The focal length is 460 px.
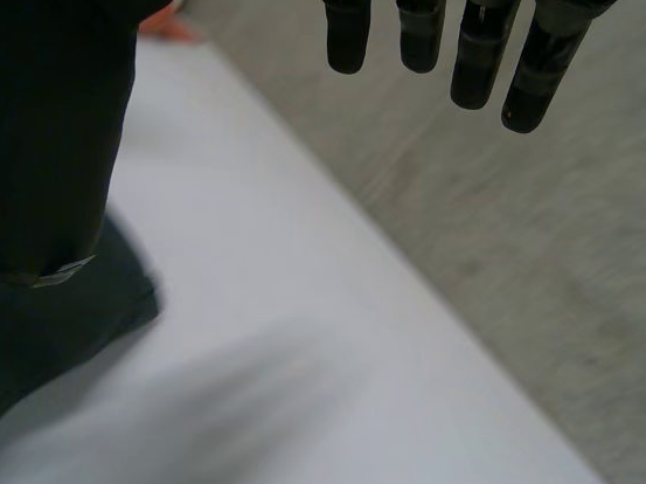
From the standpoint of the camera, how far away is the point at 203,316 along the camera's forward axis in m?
0.400

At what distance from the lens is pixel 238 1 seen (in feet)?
2.877

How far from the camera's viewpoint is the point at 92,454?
0.274 metres

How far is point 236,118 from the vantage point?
0.746m

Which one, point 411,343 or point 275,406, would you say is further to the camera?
point 411,343

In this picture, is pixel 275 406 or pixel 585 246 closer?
pixel 275 406

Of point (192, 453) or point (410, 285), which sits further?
point (410, 285)

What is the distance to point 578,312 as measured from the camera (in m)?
0.627

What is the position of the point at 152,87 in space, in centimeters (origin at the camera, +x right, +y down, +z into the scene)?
(-24.0, -21.8, 64.5)

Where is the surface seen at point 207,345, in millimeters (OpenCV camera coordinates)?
(-95, 85, 380)

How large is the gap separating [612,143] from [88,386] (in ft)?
2.082

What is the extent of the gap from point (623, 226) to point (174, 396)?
0.572m

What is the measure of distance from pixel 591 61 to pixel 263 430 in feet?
1.938

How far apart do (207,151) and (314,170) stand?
23.3cm

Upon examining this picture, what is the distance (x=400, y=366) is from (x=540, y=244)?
0.284m

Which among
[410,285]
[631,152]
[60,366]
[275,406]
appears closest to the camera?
[60,366]

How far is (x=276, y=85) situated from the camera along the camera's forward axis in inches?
33.61

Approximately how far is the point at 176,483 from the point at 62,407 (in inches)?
3.33

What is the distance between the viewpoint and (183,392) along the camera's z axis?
33.8 centimetres

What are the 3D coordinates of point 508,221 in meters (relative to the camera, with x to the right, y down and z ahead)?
(0.269, -0.030, 0.662)

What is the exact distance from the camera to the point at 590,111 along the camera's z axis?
58.9 cm

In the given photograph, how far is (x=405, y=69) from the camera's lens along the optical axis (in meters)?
0.718

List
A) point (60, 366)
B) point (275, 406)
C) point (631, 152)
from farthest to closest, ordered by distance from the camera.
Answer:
point (631, 152), point (275, 406), point (60, 366)
